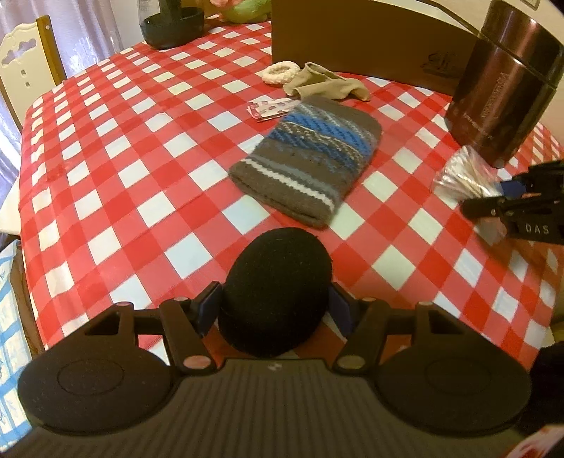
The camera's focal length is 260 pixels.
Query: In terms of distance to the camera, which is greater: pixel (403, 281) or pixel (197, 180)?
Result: pixel (197, 180)
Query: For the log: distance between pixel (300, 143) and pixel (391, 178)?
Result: 9.0 cm
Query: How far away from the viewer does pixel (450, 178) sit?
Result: 20.0 cm
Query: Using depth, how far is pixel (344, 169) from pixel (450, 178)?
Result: 10.6 cm
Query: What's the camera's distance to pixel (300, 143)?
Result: 21.4 cm
